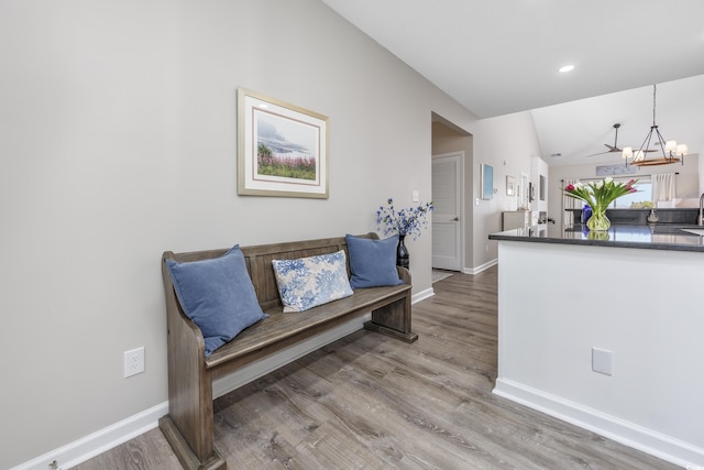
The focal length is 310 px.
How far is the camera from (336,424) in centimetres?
153

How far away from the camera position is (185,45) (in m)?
1.61

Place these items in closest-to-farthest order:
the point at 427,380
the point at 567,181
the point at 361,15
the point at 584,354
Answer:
the point at 584,354
the point at 427,380
the point at 361,15
the point at 567,181

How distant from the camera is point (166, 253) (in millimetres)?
1513

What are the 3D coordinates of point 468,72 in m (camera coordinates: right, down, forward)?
(1.28, -1.80, 3.38)

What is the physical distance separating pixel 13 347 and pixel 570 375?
2.47 meters

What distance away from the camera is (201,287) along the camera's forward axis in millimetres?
1408

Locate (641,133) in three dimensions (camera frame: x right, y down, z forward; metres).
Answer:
(7.19, -2.51, 7.58)

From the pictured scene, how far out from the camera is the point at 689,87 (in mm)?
5848

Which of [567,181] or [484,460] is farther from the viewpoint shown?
[567,181]

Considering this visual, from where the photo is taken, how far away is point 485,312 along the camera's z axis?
3176 millimetres

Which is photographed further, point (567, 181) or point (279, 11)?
point (567, 181)

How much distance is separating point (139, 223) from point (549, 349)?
2.19m

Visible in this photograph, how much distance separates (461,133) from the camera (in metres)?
4.75

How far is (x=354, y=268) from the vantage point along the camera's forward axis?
7.95 ft

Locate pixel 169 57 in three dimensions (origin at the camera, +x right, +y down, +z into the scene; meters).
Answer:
(-0.92, -0.90, 1.55)

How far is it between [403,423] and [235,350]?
903 millimetres

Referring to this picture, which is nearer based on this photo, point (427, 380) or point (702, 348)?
point (702, 348)

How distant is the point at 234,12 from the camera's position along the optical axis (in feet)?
5.95

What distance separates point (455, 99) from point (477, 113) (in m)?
0.76

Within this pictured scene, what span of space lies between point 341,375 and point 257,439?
0.66 m

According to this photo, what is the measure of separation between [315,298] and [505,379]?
123cm

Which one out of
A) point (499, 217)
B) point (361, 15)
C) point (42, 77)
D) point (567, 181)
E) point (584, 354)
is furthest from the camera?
point (567, 181)
